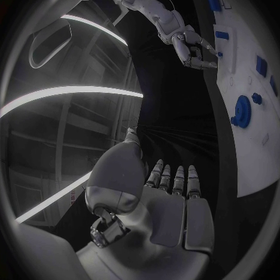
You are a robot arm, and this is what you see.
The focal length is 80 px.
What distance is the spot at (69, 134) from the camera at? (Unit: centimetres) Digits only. 155.3
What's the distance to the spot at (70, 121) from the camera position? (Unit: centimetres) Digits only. 141.5
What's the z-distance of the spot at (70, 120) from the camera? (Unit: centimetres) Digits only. 141.7
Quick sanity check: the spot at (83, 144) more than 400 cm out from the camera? no
